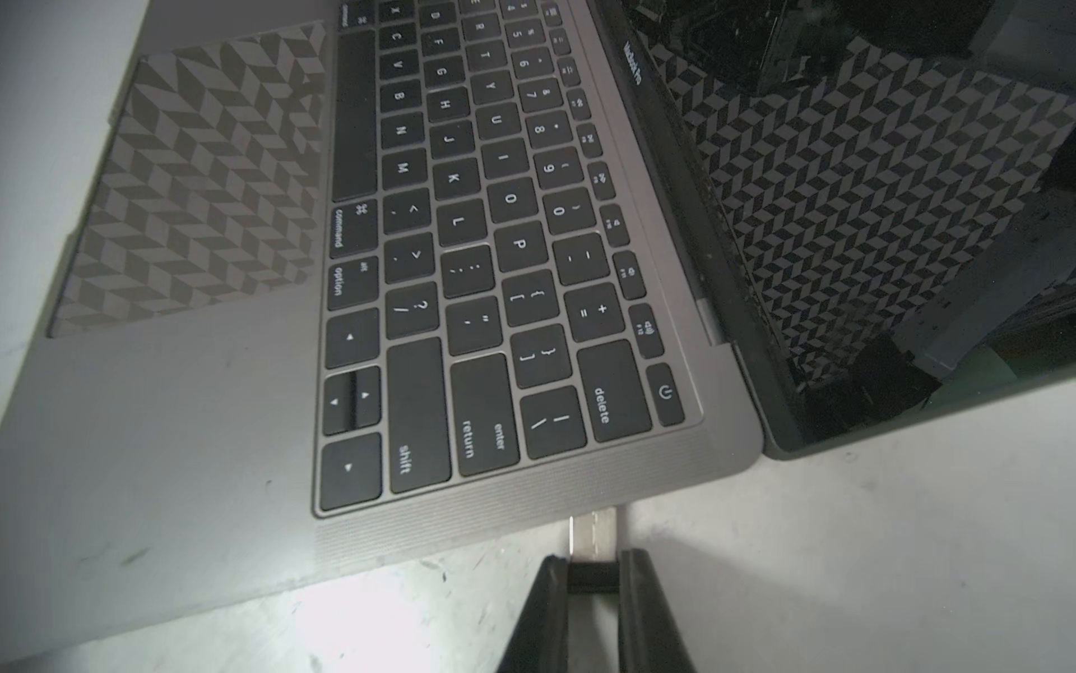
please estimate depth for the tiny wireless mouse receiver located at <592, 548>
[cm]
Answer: 9.6 centimeters.
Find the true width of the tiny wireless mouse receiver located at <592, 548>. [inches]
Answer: 0.5 inches.
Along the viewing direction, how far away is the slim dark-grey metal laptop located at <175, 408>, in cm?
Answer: 10.8 centimeters.
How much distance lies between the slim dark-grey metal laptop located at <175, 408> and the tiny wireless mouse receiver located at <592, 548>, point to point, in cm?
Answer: 12.3 centimeters.
